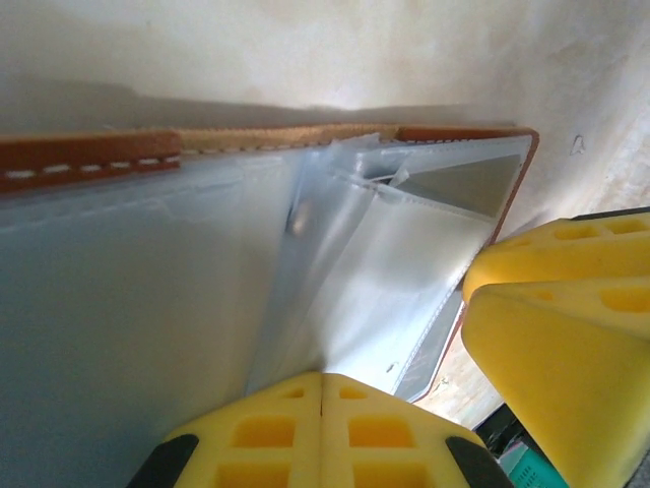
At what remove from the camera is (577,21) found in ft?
0.33

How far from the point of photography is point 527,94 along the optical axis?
10.2 cm

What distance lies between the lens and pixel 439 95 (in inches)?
3.16

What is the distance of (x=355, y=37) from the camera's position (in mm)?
61

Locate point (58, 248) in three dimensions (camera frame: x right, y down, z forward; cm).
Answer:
(-2.9, 0.0, 4.4)

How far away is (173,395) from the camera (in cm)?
6.5

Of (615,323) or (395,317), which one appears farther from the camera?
(395,317)

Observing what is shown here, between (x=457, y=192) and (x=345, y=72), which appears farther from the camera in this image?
(x=457, y=192)

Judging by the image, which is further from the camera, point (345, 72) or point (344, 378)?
point (344, 378)

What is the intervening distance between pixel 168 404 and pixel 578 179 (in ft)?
0.56

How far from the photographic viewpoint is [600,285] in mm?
78

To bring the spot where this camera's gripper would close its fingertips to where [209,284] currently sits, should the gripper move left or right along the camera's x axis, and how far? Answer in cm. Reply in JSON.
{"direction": "left", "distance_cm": 1.7}

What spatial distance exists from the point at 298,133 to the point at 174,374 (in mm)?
42

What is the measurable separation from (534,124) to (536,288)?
56 mm

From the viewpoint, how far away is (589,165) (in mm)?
161

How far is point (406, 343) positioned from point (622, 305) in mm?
53

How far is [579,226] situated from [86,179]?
0.12m

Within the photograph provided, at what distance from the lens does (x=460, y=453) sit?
2.33 inches

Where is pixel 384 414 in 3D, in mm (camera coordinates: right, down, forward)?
(12, 30, 71)

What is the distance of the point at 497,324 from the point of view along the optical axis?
0.274ft

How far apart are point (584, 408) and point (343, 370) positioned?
50 mm

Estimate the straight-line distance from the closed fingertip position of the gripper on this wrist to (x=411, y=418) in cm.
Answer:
2.9

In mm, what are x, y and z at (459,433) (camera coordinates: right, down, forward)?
(23, 30, 65)

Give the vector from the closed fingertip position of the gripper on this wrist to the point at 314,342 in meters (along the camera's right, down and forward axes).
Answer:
(-0.002, -0.014, -0.010)

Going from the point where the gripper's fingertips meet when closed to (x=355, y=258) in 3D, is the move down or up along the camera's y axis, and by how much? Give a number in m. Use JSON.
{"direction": "up", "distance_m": 0.032}
